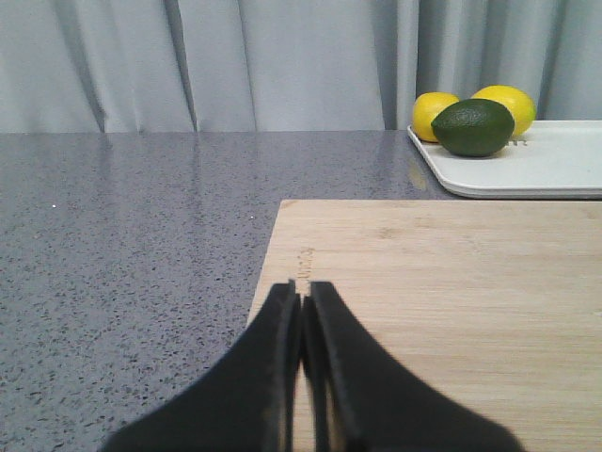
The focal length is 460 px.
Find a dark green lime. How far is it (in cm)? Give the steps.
Position in the image: (473, 127)
Edges: (472, 99), (472, 156)
Apparent span = 156 - 99 = 57 px
Physical span ≈ 6.3 cm
Depth = focal length * physical span / apparent span = 460 * 6.3 / 57 = 50.8 cm
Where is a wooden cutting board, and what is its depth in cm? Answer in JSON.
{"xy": [480, 292], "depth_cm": 25.5}
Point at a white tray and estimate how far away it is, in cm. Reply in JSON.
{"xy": [555, 160], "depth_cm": 51.5}
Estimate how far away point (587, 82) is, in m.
0.667
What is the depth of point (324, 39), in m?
0.637
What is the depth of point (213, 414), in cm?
6.3
